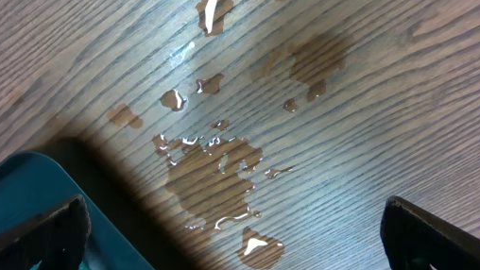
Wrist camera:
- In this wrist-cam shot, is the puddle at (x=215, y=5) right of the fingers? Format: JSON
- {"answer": false}
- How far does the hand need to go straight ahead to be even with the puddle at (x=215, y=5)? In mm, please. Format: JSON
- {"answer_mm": 147}
